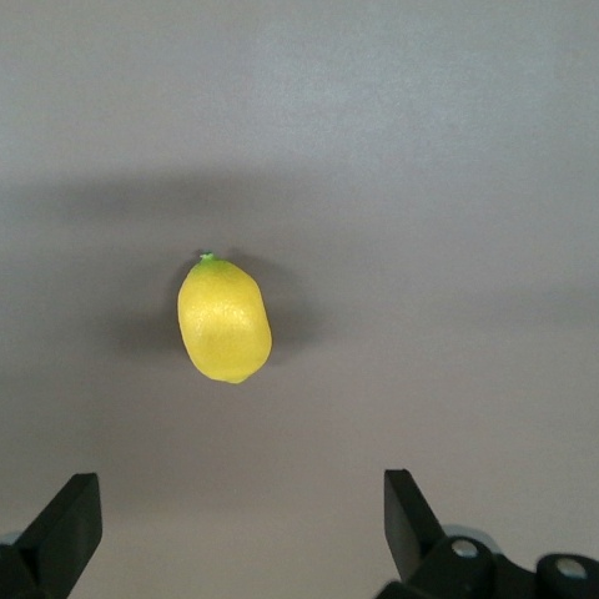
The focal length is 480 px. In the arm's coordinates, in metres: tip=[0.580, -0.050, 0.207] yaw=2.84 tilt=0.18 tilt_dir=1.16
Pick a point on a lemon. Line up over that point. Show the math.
Lemon: at (226, 333)
Where the gripper would land: (260, 319)
Gap right in the image ≈ -0.021 m
Gap up in the image ≈ -0.006 m
Image right, in the arm's axes = (cos(yaw), sin(yaw)) = (cos(2.84), sin(2.84)) = (-0.955, 0.297)
Image up, in the arm's axes = (-sin(yaw), cos(yaw)) = (-0.297, -0.955)
Move = gap right · image right + gap up · image up = -0.021 · (-0.955, 0.297) + (-0.006) · (-0.297, -0.955) = (0.022, -0.001) m
Goal = tip + move = (0.580, -0.050) + (0.022, -0.001) = (0.602, -0.051) m
Distance to move = √(0.022² + (-0.001)²) = 0.022 m
Lined up to begin with (within 0.02 m)? 0.022 ≥ 0.02, so no
